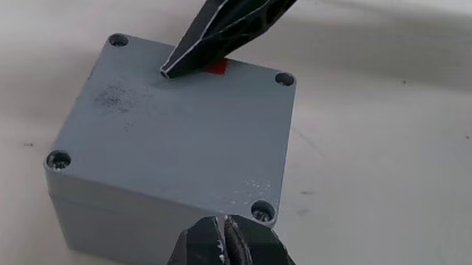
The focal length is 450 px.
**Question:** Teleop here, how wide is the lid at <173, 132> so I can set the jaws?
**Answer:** Around 7.2 cm

